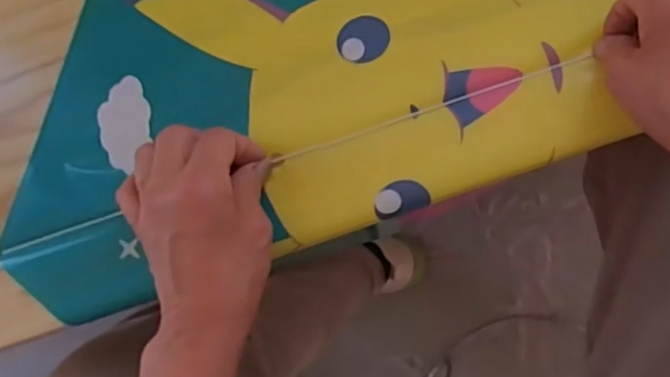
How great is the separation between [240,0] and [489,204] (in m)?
0.559

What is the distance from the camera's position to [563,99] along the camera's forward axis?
0.385 meters

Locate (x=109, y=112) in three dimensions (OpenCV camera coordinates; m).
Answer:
(-0.158, -0.056, 0.466)

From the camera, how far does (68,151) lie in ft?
1.569

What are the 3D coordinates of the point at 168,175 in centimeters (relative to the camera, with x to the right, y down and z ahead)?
(-9.5, -0.9, 38.1)

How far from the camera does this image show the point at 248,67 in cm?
44.4

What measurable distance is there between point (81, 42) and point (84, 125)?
0.197 feet

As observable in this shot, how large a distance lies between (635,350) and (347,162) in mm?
229

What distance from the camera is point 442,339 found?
0.895m

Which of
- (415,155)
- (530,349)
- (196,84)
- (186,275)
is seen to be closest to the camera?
(186,275)

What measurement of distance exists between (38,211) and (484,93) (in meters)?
0.325

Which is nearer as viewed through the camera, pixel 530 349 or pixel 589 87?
pixel 589 87

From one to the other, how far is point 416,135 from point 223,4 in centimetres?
17.1

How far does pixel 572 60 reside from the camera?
1.271 ft

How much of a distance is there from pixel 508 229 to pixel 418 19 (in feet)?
1.762

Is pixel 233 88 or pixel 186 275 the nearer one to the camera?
pixel 186 275

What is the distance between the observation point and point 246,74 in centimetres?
44.5

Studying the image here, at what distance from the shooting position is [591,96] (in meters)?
0.378

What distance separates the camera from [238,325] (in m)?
0.360

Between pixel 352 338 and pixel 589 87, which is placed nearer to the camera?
pixel 589 87

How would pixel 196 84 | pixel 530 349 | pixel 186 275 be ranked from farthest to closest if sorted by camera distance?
pixel 530 349 → pixel 196 84 → pixel 186 275

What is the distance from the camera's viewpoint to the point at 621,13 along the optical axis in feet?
1.175

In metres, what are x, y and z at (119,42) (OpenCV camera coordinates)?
(-0.152, -0.107, 0.467)
